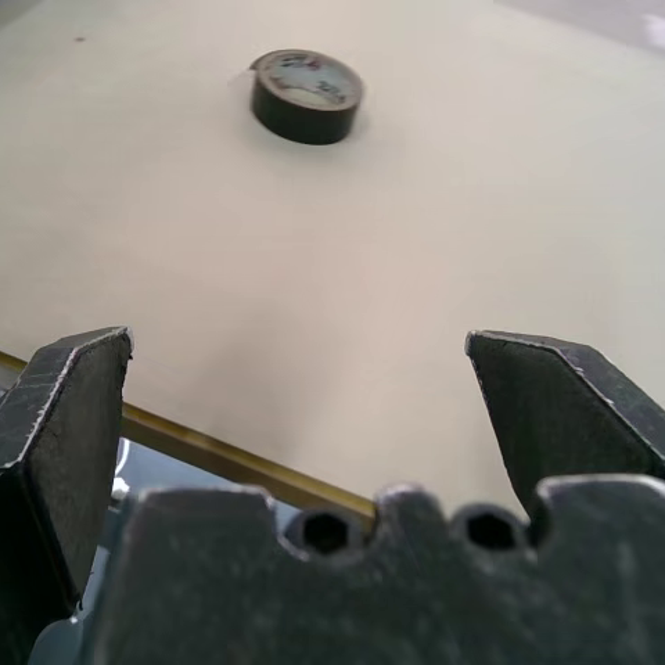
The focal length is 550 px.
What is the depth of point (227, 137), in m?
0.237
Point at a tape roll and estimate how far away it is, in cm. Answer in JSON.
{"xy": [306, 93], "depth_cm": 24.4}
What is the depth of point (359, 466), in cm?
15.3
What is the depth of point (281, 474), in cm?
14.8
